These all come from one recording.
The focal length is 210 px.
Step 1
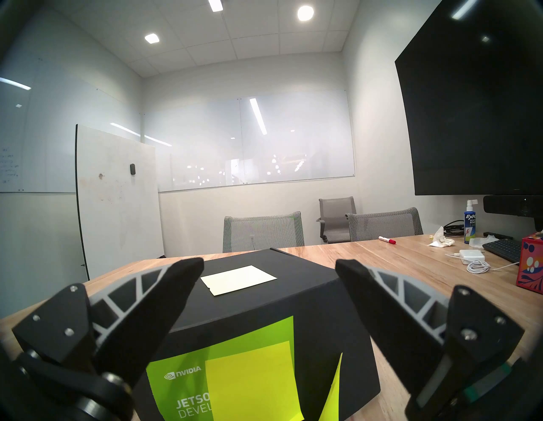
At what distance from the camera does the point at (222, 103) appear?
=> 2.83 m.
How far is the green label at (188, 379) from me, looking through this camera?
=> 0.14 m.
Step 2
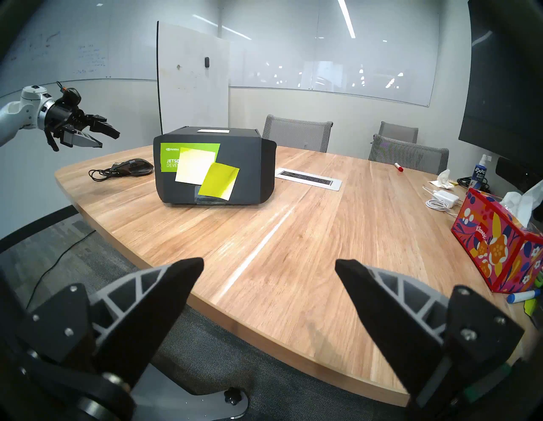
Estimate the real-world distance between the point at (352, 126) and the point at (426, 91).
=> 0.97 m.
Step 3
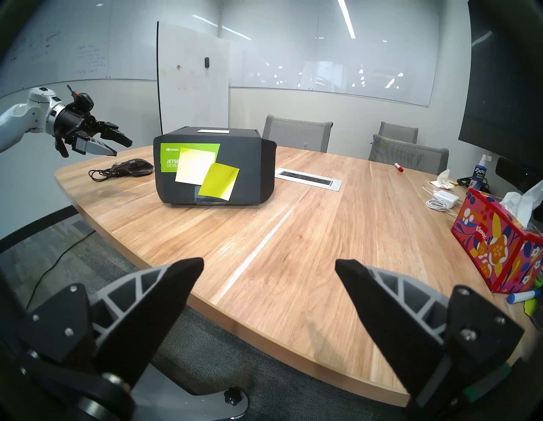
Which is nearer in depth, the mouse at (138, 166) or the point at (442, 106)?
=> The mouse at (138, 166).
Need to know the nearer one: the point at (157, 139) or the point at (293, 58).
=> The point at (157, 139).
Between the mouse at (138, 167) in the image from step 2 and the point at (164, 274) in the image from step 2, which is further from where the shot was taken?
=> The mouse at (138, 167) in the image from step 2.
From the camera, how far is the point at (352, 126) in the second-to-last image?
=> 2.60 m.
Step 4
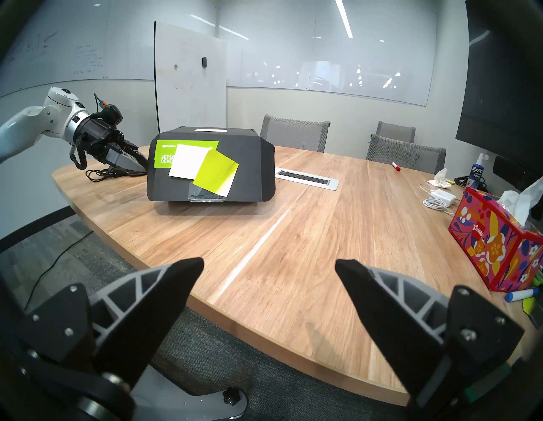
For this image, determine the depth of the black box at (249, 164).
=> 0.45 m.
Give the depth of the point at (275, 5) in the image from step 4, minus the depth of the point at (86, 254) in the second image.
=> 1.03 m.
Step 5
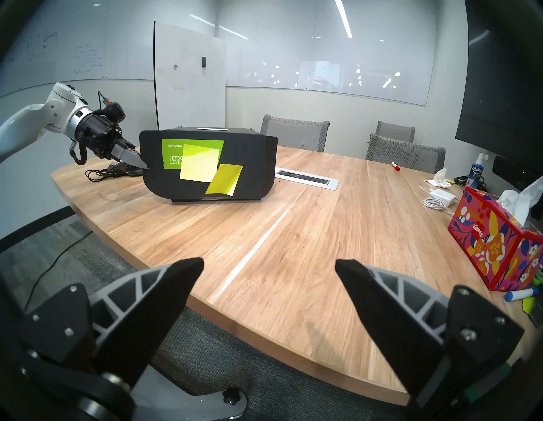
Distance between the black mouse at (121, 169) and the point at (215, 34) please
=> 3.36 m.
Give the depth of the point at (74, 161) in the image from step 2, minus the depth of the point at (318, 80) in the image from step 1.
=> -1.10 m.
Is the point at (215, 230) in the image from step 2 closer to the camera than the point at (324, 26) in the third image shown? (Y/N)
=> Y.
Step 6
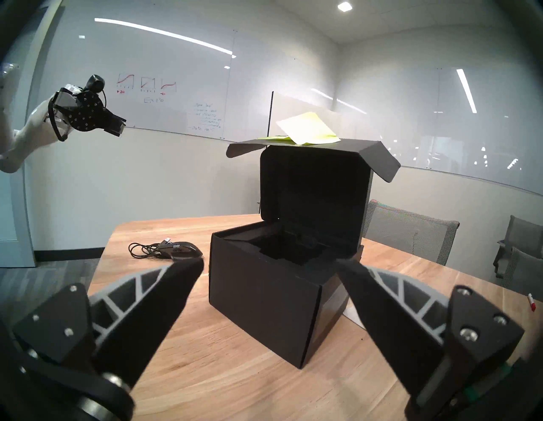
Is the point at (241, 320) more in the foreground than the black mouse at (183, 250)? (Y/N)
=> Y.
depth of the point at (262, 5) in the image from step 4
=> 2.44 m.
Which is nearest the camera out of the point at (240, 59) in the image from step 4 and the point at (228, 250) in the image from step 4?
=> The point at (228, 250) in the image from step 4.
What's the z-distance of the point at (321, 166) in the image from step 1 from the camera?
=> 2.74 m.
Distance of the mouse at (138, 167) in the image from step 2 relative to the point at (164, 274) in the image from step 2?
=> 0.69 m.
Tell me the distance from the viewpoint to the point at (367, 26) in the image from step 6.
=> 2.31 m.
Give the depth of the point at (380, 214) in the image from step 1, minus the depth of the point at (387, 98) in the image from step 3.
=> -1.17 m.
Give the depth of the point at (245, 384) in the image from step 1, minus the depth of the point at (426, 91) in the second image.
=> -1.93 m.
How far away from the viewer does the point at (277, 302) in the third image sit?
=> 0.26 m.
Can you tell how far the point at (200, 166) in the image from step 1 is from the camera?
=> 2.89 m.
